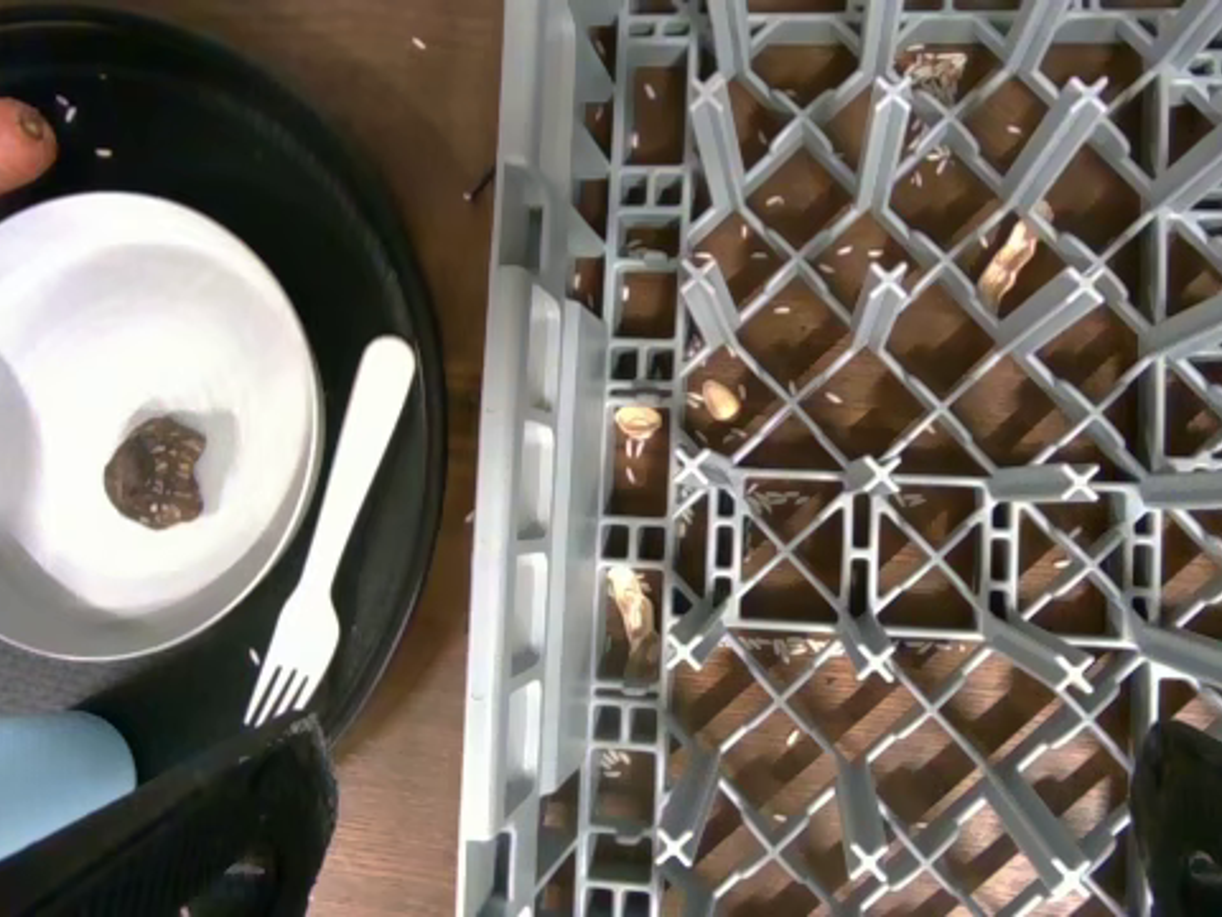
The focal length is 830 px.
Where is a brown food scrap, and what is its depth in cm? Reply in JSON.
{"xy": [154, 492], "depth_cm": 32.1}
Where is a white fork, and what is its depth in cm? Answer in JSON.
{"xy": [306, 627], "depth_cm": 32.4}
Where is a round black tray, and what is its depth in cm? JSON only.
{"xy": [210, 136], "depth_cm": 34.9}
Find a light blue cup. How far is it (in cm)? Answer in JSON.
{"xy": [11, 775], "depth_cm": 27.3}
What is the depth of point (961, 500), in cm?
30.4
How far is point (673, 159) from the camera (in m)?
0.327
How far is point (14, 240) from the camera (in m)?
0.334
